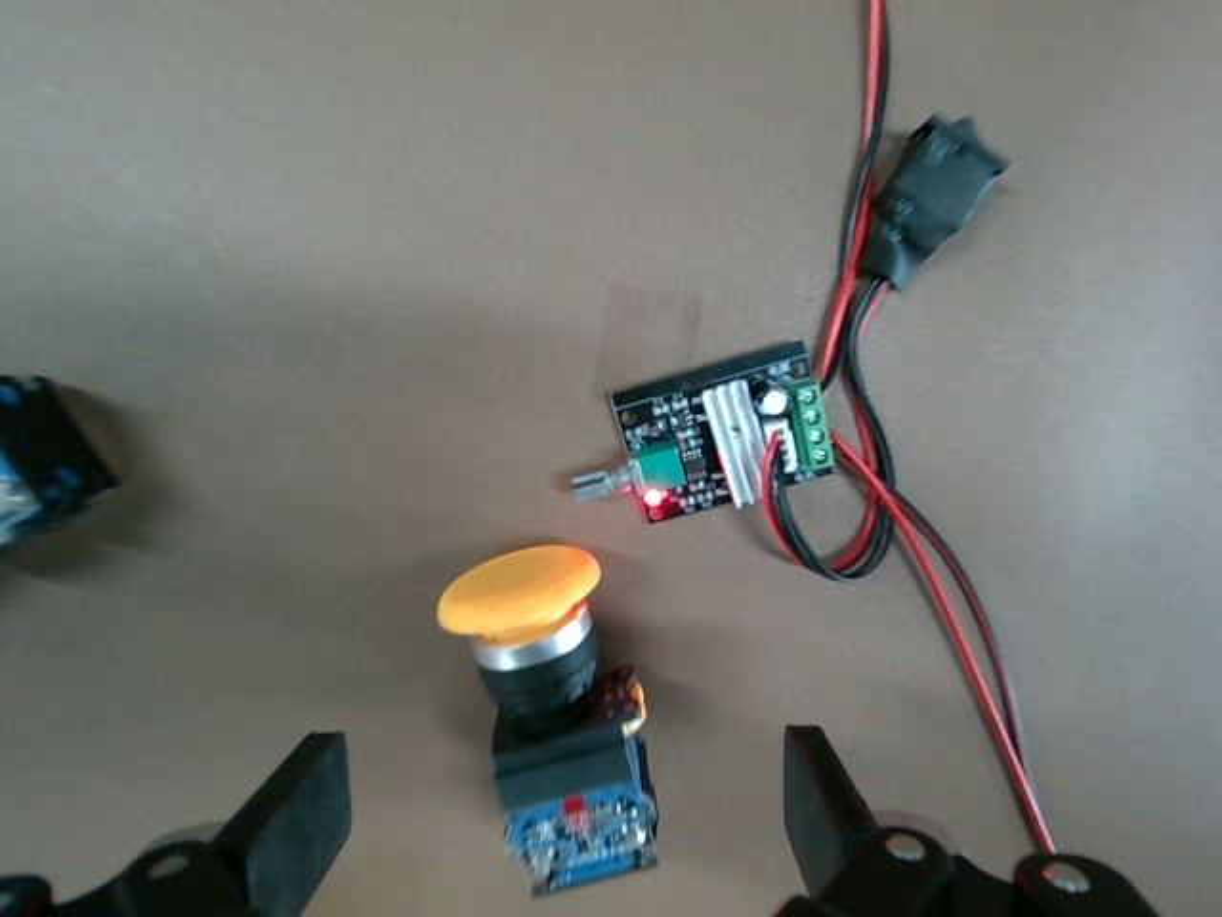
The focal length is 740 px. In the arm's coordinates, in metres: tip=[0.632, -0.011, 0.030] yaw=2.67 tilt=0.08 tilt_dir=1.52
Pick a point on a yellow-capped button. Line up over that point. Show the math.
Yellow-capped button: pixel (545, 715)
Where the gripper would land: (571, 724)
Offset right in the image ~ -0.006 m
Offset up in the image ~ 0.003 m
Image right, in the arm's axes = (cos(yaw), sin(yaw)) = (cos(2.67), sin(2.67)) = (-0.891, 0.454)
Image up, in the arm's axes = (-sin(yaw), cos(yaw)) = (-0.454, -0.891)
Move = offset right * image right + offset up * image up = -0.006 * (-0.891, 0.454) + 0.003 * (-0.454, -0.891) = (0.004, -0.005) m
New position = tip + move = (0.632, -0.011) + (0.004, -0.005) = (0.636, -0.016) m
Distance to move = sqrt(0.004**2 + (-0.005)**2) = 0.006 m
Lined up before moving (within 0.02 m)? 0.006 < 0.02, so yes
